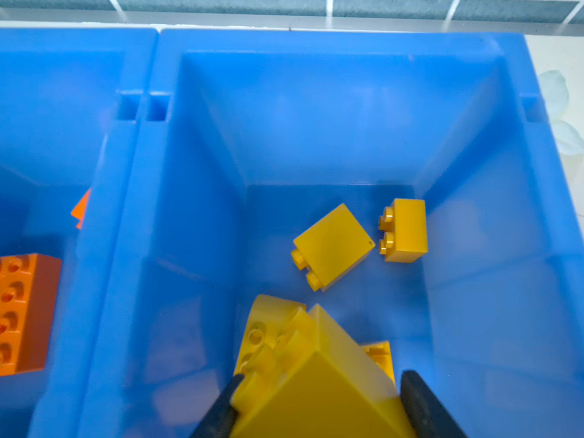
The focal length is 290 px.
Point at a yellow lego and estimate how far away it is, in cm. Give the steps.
Pixel: (335, 244)
Edge pixels: (304, 268), (360, 225)
Span in pixels = sqrt((360 - 304)^2 + (268 - 225)^2) = 71 px
Physical span: about 4.2 cm
Depth = focal length * physical span / span in pixels = 290 * 4.2 / 71 = 17.2 cm
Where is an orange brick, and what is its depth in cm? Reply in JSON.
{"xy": [7, 331], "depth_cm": 16.1}
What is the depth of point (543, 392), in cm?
10.2
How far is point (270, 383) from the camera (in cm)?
7.1
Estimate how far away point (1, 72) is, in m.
0.127
